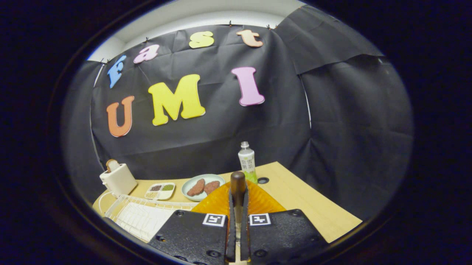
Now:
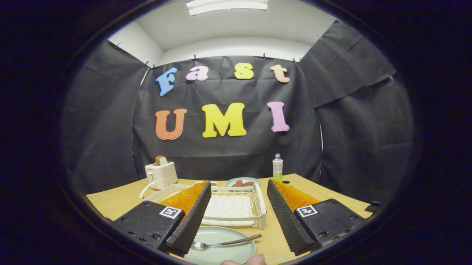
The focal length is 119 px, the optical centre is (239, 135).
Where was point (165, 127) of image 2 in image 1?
[116, 122]
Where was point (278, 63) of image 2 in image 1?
[247, 29]
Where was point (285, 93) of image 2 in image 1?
[257, 58]
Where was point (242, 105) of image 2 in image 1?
[196, 77]
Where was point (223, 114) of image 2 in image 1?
[173, 92]
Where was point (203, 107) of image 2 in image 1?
[150, 89]
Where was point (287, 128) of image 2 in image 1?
[261, 99]
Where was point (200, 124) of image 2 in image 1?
[149, 110]
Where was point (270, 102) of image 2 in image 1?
[236, 68]
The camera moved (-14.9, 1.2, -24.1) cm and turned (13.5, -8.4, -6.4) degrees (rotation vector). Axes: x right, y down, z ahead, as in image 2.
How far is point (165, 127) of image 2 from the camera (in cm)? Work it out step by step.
Match in image 1: (116, 122)
Lens distortion: too large to triangulate
Estimated depth ≈ 86.8 cm
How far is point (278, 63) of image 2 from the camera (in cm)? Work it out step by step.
Match in image 1: (247, 29)
Lens distortion: too large to triangulate
Estimated depth ≈ 105.9 cm
